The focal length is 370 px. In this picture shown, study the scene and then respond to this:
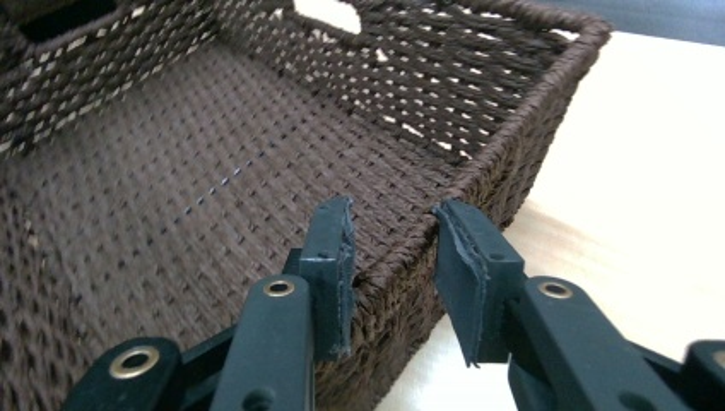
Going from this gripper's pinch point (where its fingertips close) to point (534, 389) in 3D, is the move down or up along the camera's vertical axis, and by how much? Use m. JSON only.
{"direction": "down", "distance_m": 0.024}

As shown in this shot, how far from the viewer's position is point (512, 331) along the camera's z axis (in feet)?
0.228

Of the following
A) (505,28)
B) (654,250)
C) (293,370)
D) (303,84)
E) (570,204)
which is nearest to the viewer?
(293,370)

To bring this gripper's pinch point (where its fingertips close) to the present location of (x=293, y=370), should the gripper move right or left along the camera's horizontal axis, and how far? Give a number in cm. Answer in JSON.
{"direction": "left", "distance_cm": 1.8}

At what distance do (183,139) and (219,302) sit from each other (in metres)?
0.167

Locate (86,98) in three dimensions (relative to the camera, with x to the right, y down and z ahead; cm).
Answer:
(-26.6, -10.3, 35.6)

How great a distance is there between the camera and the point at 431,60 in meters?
0.239

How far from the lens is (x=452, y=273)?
88 mm

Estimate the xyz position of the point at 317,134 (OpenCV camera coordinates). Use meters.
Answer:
(-0.036, -0.057, 0.301)

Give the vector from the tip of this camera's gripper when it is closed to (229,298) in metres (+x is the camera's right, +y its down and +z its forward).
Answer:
(-0.087, 0.049, 0.106)

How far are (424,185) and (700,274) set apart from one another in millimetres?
165

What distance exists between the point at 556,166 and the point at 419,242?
0.220m

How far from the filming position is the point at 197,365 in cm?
6.3

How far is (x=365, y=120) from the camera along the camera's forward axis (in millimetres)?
304

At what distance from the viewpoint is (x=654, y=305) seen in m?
0.203

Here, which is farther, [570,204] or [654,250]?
[570,204]

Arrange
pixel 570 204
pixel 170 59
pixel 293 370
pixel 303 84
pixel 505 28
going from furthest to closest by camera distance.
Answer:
pixel 170 59 → pixel 303 84 → pixel 570 204 → pixel 505 28 → pixel 293 370

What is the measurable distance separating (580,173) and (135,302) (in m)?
0.310

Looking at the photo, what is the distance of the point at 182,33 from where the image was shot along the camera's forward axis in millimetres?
388

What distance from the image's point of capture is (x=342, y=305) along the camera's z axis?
3.03 inches

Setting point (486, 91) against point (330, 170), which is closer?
point (486, 91)

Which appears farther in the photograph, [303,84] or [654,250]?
[303,84]

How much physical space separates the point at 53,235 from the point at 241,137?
153 millimetres

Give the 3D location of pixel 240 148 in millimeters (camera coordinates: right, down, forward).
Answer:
(-100, -47, 304)

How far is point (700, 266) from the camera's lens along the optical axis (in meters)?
0.215

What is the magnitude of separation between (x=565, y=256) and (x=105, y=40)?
1.402 feet

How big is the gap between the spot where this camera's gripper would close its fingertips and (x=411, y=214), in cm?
12.9
